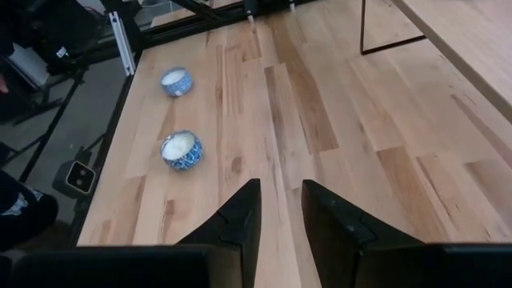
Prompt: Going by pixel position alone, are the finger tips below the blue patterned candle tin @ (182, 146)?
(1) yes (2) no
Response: (1) yes

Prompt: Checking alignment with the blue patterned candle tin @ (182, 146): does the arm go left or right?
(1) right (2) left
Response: (2) left

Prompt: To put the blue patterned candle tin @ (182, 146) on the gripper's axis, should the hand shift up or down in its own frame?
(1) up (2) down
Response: (2) down

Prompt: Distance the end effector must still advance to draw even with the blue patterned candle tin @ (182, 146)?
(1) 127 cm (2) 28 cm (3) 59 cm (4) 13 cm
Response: (2) 28 cm

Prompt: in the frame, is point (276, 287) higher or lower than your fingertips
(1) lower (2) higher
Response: (1) lower

